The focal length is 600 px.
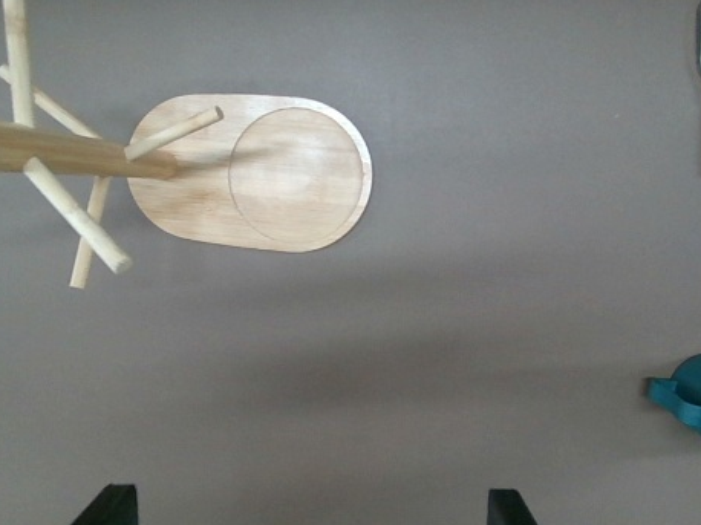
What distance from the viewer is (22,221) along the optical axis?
54.6 centimetres

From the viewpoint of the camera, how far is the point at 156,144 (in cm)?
41.3

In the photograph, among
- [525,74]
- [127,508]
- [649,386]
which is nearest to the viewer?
[127,508]

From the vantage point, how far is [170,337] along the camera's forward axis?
56.0 cm

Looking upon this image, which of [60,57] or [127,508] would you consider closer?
[127,508]

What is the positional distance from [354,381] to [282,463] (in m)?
0.109

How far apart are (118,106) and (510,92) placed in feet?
1.147

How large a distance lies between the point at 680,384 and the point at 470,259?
0.228 meters

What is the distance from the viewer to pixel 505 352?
0.561 m

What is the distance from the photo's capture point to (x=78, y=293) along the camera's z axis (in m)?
0.555

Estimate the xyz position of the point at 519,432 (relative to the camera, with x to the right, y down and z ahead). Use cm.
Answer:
(16.4, 16.5, 57.1)

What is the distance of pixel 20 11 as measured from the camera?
0.275m

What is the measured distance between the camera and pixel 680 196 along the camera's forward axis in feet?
1.770

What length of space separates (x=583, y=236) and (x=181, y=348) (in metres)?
0.390

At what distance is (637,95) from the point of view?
0.527m

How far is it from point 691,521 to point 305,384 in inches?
16.16

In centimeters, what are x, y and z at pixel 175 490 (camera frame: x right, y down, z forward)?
(-17.4, 22.6, 58.1)

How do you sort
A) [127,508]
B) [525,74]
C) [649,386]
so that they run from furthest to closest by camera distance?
1. [649,386]
2. [525,74]
3. [127,508]

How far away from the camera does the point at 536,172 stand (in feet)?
1.763

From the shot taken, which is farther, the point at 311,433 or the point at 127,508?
the point at 311,433

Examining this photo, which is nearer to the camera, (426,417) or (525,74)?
(525,74)

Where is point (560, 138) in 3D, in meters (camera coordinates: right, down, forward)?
(0.189, -0.111, 0.533)

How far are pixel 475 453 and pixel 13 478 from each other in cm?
45.7
